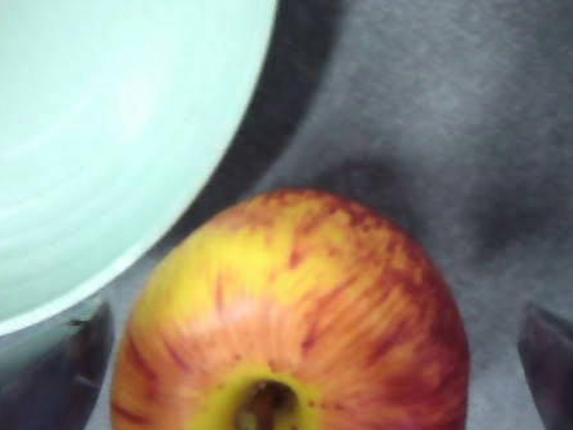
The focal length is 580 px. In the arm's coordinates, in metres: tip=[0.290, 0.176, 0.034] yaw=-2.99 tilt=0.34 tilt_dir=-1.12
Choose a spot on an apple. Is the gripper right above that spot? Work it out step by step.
Apple: at (289, 349)
Going straight down, the gripper lands at: (318, 318)
Error right in the image ≈ -0.001 m
Error up in the image ≈ 0.004 m
Image right, in the arm's axes = (cos(yaw), sin(yaw)) = (cos(-2.99), sin(-2.99)) = (-0.989, -0.151)
Image up, in the arm's axes = (-sin(yaw), cos(yaw)) = (0.151, -0.989)
Move = error right × image right + error up × image up = -0.001 × (-0.989, -0.151) + 0.004 × (0.151, -0.989) = (0.002, -0.004) m
New position = tip + move = (0.290, 0.176) + (0.002, -0.004) = (0.292, 0.172) m
Distance to move = √(0.002² + (-0.004)²) = 0.004 m
Lined up (within 0.02 m)? 0.004 < 0.02, so yes
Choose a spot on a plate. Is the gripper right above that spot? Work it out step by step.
Plate: at (48, 92)
Going straight down, the gripper lands at: (318, 318)
Error right in the image ≈ -0.079 m
Error up in the image ≈ 0.055 m
Image right, in the arm's axes = (cos(yaw), sin(yaw)) = (cos(-2.99), sin(-2.99)) = (-0.989, -0.151)
Image up, in the arm's axes = (-sin(yaw), cos(yaw)) = (0.151, -0.989)
Move = error right × image right + error up × image up = -0.079 × (-0.989, -0.151) + 0.055 × (0.151, -0.989) = (0.086, -0.042) m
New position = tip + move = (0.290, 0.176) + (0.086, -0.042) = (0.376, 0.134) m
Distance to move = √(0.086² + (-0.042)²) = 0.096 m
Lined up (within 0.02 m)? 0.096 ≥ 0.02, so no
